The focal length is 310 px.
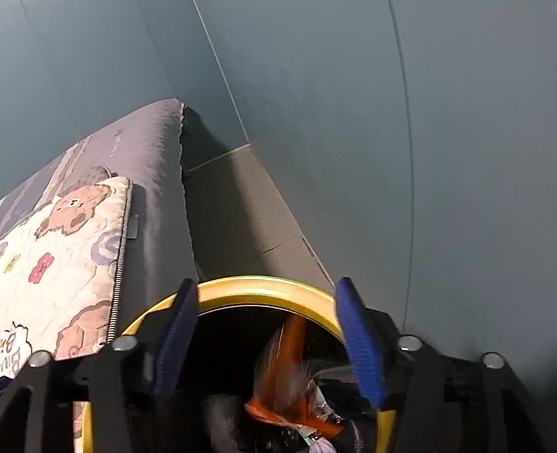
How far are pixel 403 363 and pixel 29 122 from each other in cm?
195.1

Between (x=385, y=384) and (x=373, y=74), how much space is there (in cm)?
23.2

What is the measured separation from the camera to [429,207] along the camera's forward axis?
0.765ft

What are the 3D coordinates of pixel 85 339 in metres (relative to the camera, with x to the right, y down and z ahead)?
(-0.243, 0.149, 0.311)

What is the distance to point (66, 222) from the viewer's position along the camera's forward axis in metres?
0.537

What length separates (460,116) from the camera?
0.150 m

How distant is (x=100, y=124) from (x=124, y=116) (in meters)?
0.153

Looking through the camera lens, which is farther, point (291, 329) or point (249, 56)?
point (249, 56)

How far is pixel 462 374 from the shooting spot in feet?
0.221

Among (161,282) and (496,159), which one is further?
(161,282)

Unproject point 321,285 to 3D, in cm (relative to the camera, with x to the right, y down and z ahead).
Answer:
(13.2, 18.0, 90.9)

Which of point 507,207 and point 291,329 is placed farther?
point 291,329

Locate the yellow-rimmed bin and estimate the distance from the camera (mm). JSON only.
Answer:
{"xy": [246, 286], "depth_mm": 273}

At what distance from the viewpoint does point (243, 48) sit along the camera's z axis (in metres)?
0.687

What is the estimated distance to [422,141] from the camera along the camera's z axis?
7.99 inches

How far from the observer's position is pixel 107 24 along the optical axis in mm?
1102

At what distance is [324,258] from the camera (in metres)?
0.853

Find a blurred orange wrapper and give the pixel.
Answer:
(286, 375)

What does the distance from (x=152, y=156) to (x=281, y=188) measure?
0.511 m
